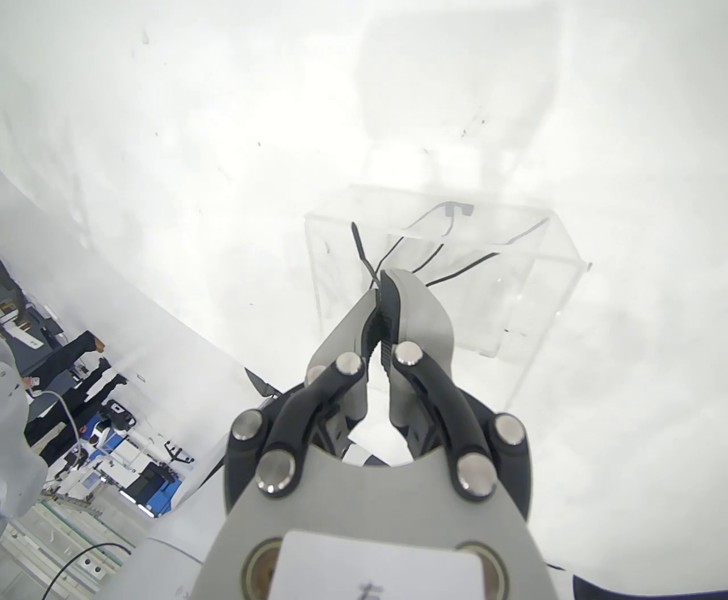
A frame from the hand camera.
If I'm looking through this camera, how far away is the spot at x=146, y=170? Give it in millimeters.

Roughly 171 mm from the viewpoint.

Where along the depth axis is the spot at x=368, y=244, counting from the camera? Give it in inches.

Close to 5.7 in.

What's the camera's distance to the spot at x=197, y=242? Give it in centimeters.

Its depth is about 19.4 cm.

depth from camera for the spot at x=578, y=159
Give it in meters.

The depth is 0.095 m.

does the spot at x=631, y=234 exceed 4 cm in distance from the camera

yes

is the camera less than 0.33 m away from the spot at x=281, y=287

yes

